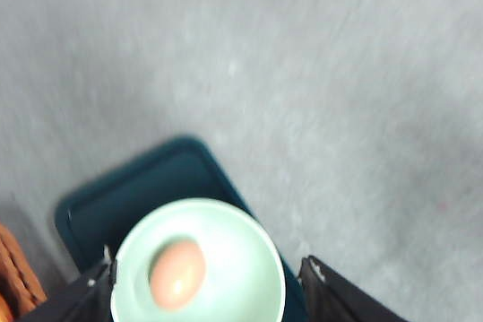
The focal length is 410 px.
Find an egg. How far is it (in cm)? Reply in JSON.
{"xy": [178, 271], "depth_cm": 34.8}
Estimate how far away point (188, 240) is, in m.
0.369
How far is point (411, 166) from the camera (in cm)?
44.6
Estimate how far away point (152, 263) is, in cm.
36.4
